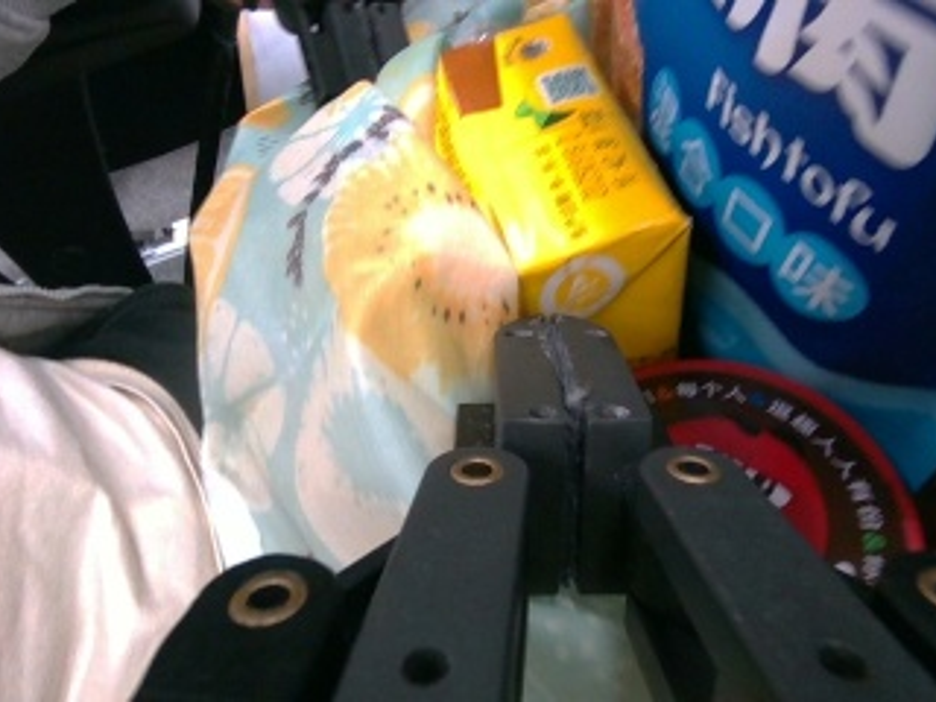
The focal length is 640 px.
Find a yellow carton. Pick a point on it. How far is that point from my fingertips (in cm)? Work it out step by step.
Where the fingertips would meet: at (560, 387), depth ≈ 11.2 cm
Yellow carton: at (565, 162), depth ≈ 10.7 cm
Ahead = object depth − fingertip depth = 10.7 − 11.2 = -0.5 cm
Right of the fingertips ≈ 0.1 cm
Down from the fingertips ≈ -3.8 cm
Distance = √(ahead² + right² + down²) = √((-0.5)² + 0.1² + (-3.8)²) = 3.8 cm
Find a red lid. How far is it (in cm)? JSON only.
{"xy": [785, 451], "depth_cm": 10.7}
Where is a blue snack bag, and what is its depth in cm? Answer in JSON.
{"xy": [887, 144], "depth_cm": 7.7}
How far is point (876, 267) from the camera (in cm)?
8.7
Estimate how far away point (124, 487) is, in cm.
22.0
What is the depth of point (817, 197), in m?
0.09
